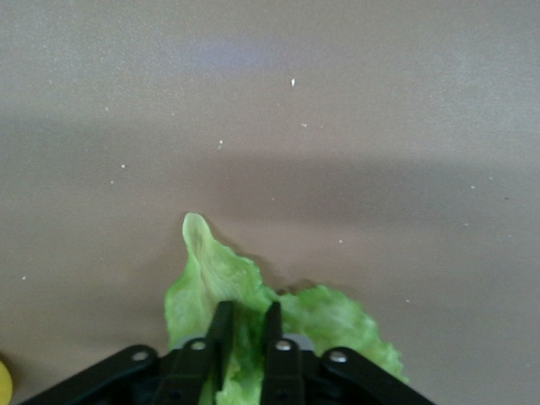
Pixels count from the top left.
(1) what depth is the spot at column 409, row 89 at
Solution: 140 mm
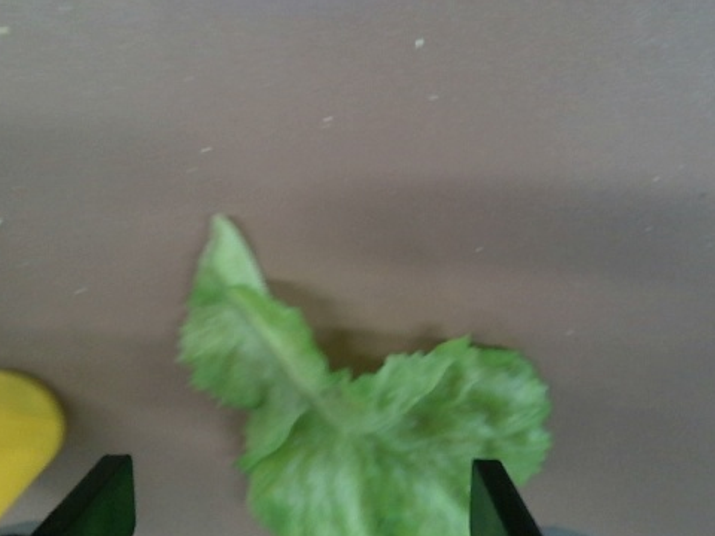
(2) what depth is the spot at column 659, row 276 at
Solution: 216 mm
